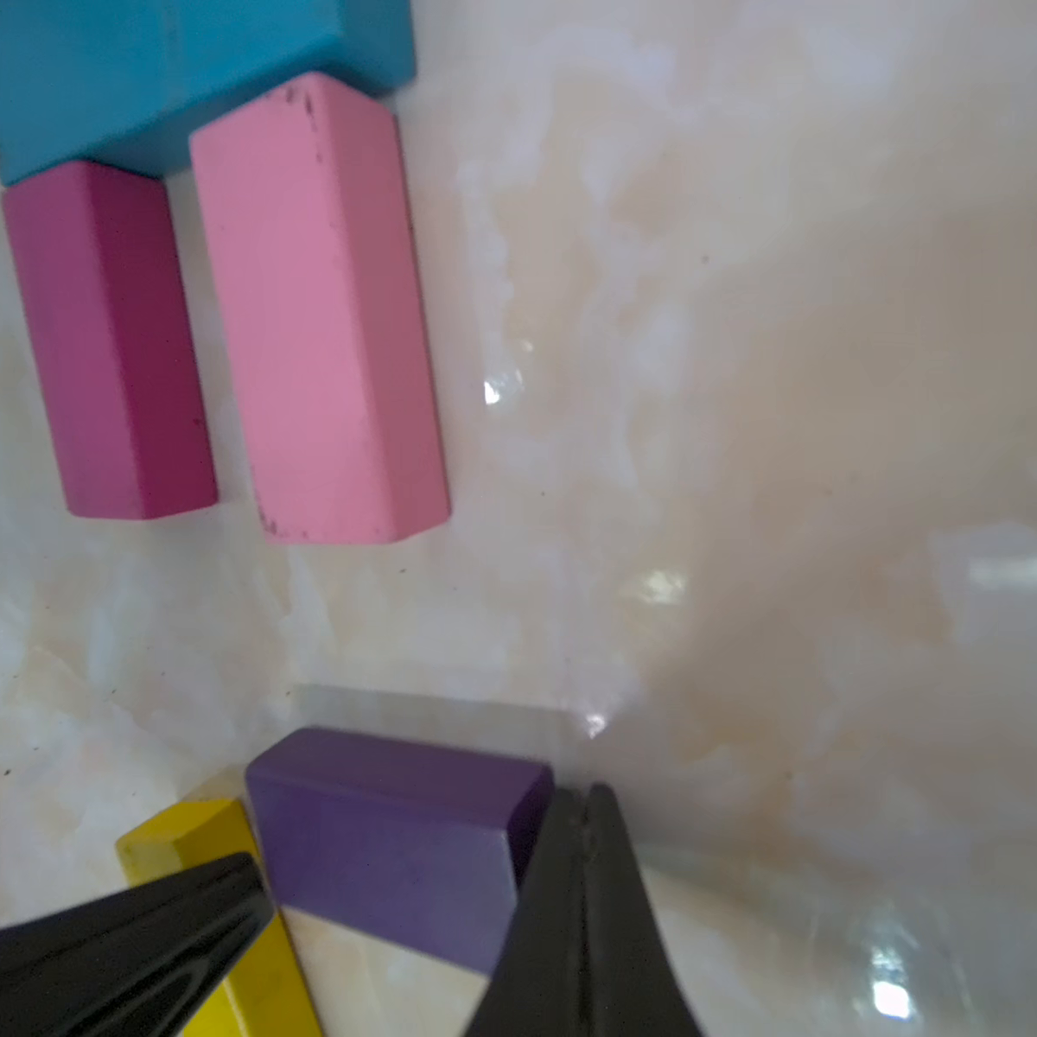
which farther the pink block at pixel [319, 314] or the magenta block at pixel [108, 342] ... the magenta block
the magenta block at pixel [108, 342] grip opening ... 3.1 centimeters
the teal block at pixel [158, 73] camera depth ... 8.9 centimeters
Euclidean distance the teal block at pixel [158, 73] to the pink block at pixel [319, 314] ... 4.7 centimeters
